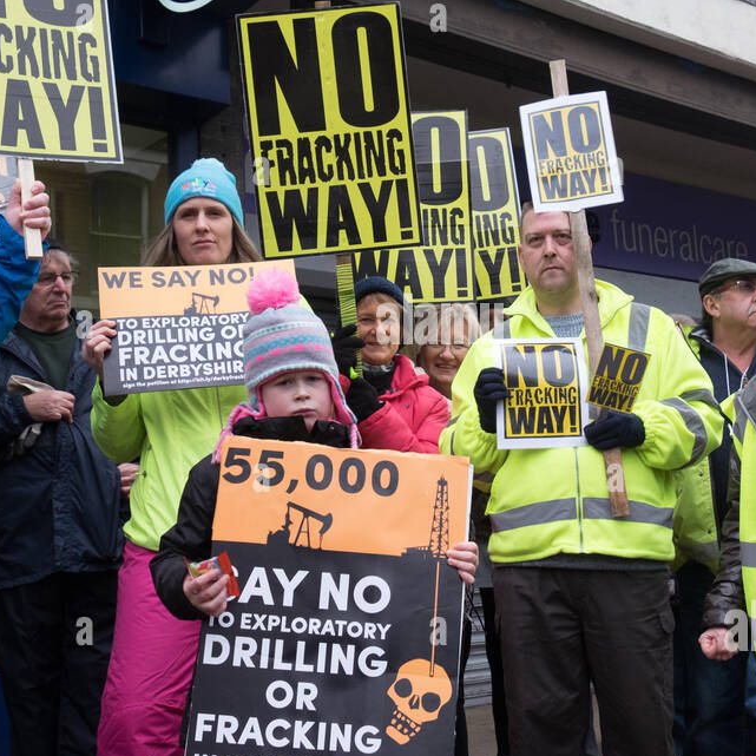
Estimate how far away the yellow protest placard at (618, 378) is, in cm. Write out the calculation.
Edges: (627, 348), (608, 409)
True span ~ 19.9 cm
Apparent span = sqrt((627 - 608)**2 + (409 - 348)**2) = 64 px
Focal length ~ 1180 px
Distance from the camera = focal length * true span / apparent span = 1180 * 19.9 / 64 = 366.9 cm
